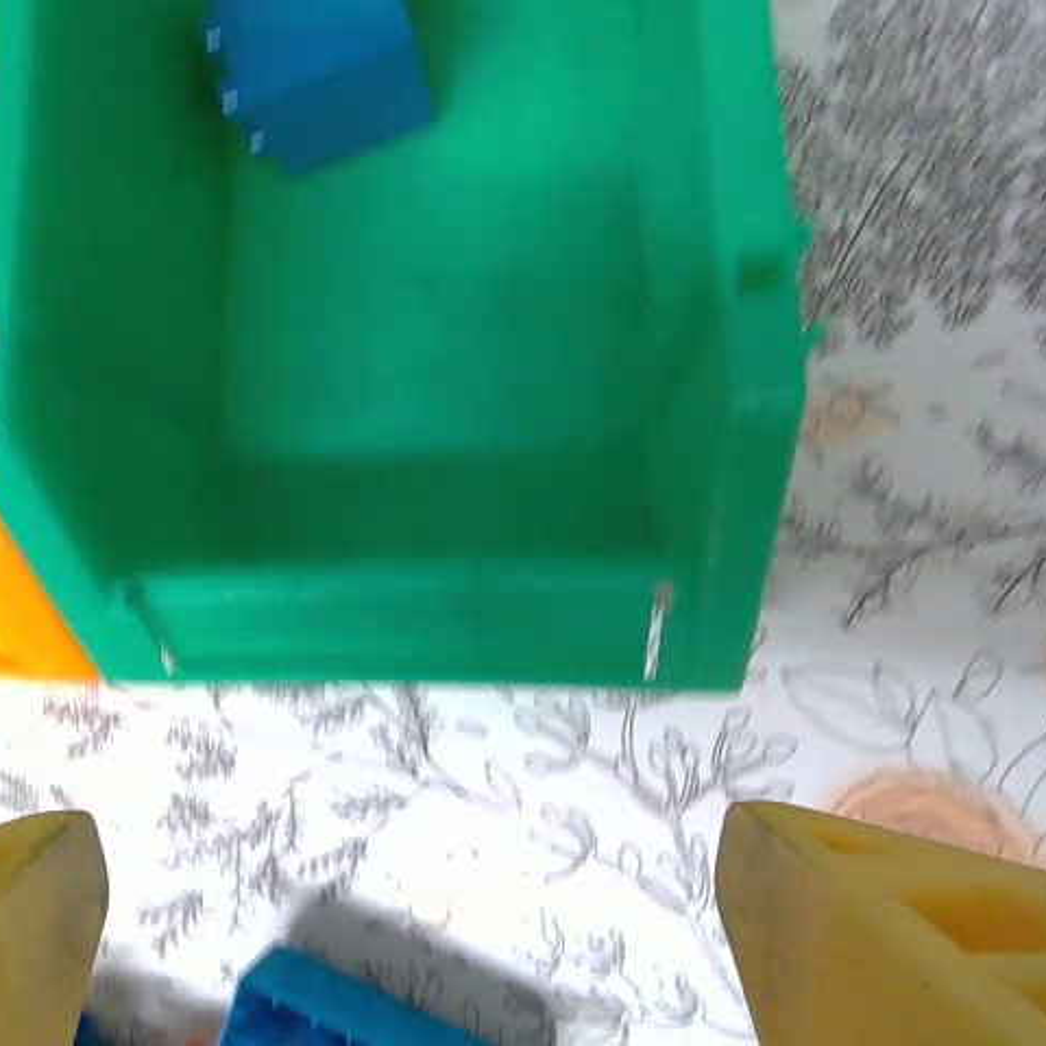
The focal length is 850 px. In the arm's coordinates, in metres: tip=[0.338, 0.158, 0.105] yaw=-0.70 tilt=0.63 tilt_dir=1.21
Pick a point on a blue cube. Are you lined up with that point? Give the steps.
Blue cube: pixel (323, 81)
Where the gripper would land, going straight down: (508, 752)
Gap right in the picture ≈ -0.029 m
Gap up in the picture ≈ 0.138 m
Picture right, in the arm's axes = (cos(yaw), sin(yaw)) = (cos(-0.70), sin(-0.70)) = (0.765, -0.644)
Picture up, in the arm's axes = (-sin(yaw), cos(yaw)) = (0.644, 0.765)
Move = gap right · picture right + gap up · picture up = -0.029 · (0.765, -0.644) + 0.138 · (0.644, 0.765) = (0.067, 0.124) m
Goal = tip + move = (0.338, 0.158) + (0.067, 0.124) = (0.405, 0.282) m
Distance to move = √(0.067² + 0.124²) = 0.141 m
Lined up (within 0.02 m)? 0.141 ≥ 0.02, so no
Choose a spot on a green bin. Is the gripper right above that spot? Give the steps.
Green bin: pixel (441, 404)
Where the gripper would land, going straight down: (508, 752)
Gap right in the picture ≈ -0.012 m
Gap up in the picture ≈ 0.076 m
Picture right, in the arm's axes = (cos(yaw), sin(yaw)) = (cos(-0.70), sin(-0.70)) = (0.765, -0.644)
Picture up, in the arm's axes = (-sin(yaw), cos(yaw)) = (0.644, 0.765)
Move = gap right · picture right + gap up · picture up = -0.012 · (0.765, -0.644) + 0.076 · (0.644, 0.765) = (0.040, 0.066) m
Goal = tip + move = (0.338, 0.158) + (0.040, 0.066) = (0.378, 0.224) m
Distance to move = √(0.040² + 0.066²) = 0.077 m
Lined up (within 0.02 m)? 0.077 ≥ 0.02, so no
